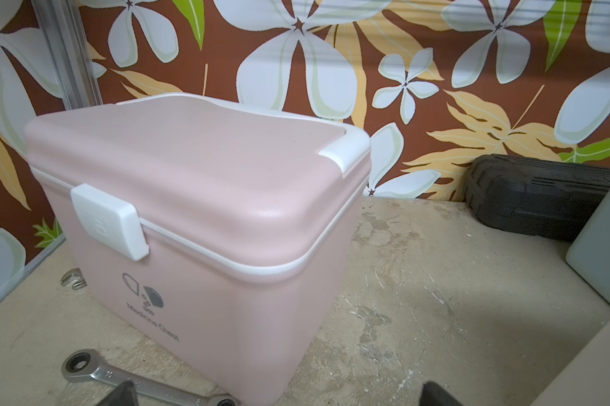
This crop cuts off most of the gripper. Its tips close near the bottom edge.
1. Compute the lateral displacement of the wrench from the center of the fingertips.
Left by 89 millimeters
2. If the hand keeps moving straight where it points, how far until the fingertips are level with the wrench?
75 millimeters
